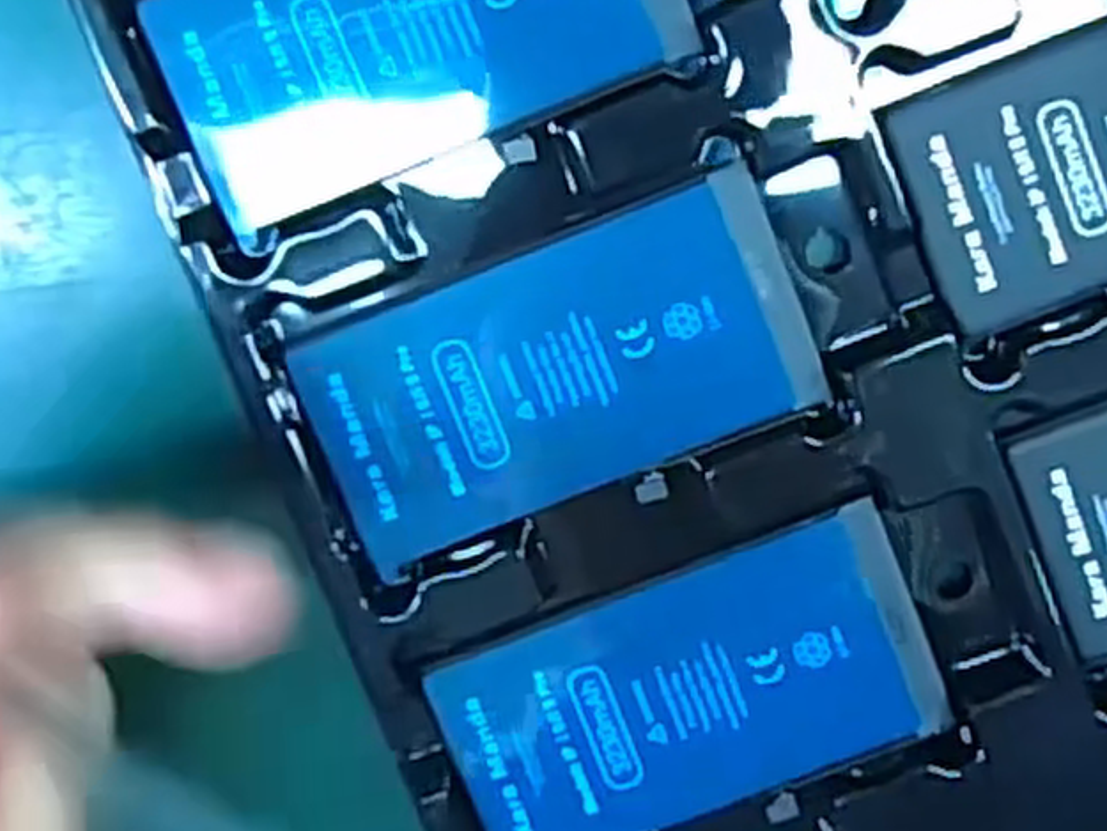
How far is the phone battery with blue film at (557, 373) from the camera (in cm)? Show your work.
Edges: (329, 472), (791, 277)
True span ≈ 8.6 cm
Span in pixels = √((791 − 329)² + (472 − 277)²) = 501 px
Focal length ≈ 1300 px
Depth = focal length × true span / span in pixels = 1300 × 8.6 / 501 = 22.3 cm
